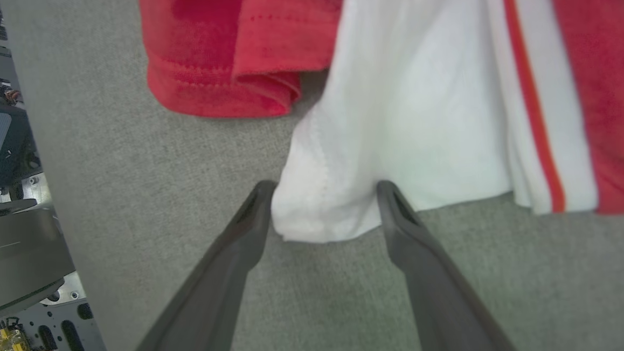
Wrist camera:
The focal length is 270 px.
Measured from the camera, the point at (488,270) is 4 in away.
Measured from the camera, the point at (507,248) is 4 in away.
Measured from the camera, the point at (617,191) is 3 in away.
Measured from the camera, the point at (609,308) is 4 in away.
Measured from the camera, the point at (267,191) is 4 in away.
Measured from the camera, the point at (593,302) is 4 in away.
